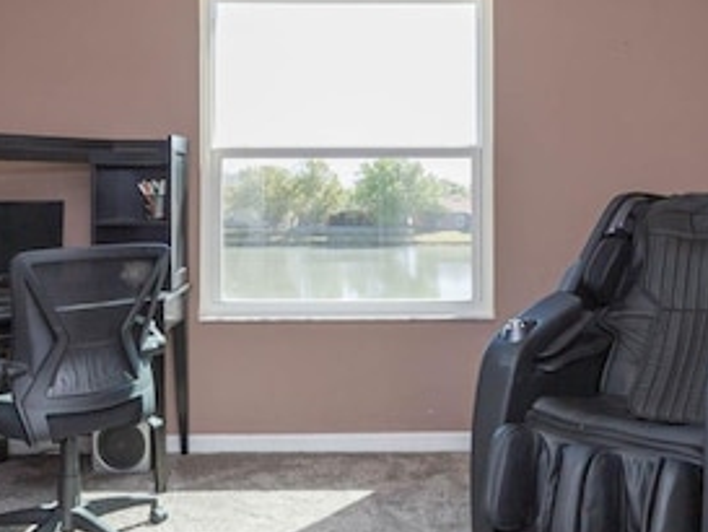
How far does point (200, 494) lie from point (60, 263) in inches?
48.8

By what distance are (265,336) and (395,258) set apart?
71cm

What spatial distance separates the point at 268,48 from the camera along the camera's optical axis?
138 inches

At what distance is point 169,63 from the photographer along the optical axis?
3.45 meters

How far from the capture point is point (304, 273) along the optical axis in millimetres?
3613

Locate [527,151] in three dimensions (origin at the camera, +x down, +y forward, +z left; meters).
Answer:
(-0.55, 3.53, -0.81)

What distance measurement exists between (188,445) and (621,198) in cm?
218

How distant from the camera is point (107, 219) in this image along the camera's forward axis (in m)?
3.37

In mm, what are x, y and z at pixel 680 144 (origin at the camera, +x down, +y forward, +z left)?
(-584, 3543, -1538)

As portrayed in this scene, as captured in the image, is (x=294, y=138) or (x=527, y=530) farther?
(x=294, y=138)

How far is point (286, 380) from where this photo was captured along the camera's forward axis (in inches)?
142

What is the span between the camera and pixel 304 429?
11.9 feet

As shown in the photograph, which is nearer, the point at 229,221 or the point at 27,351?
the point at 27,351

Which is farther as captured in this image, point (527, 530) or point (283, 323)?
point (283, 323)

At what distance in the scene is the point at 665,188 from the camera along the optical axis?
3555 mm

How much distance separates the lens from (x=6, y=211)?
3.17 meters

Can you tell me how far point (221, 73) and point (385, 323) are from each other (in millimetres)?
1394

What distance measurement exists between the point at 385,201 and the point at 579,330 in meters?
1.27

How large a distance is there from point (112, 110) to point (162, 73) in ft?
0.92

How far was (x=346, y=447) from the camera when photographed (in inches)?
142

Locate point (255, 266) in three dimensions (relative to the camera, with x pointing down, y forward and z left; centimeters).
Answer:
(-1, 361, 46)
